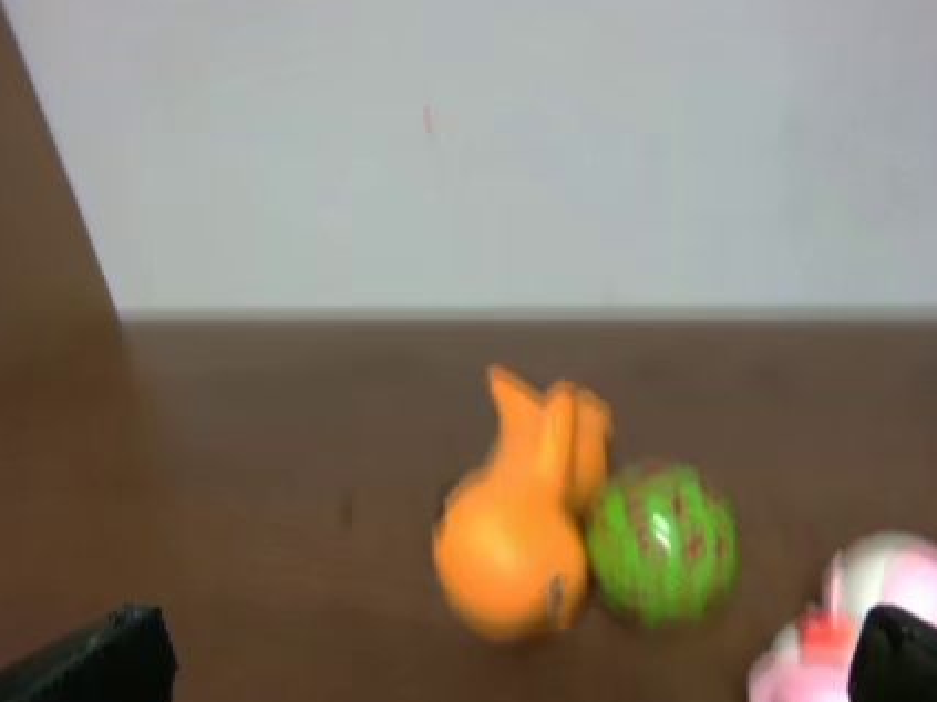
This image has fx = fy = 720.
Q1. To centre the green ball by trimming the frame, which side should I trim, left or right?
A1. Left

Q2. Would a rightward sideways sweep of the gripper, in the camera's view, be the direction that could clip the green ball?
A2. Yes

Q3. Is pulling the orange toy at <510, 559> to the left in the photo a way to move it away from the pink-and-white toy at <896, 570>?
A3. Yes

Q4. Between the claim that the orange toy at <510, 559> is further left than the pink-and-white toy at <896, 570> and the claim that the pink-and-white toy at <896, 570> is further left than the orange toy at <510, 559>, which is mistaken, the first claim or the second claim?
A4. The second claim

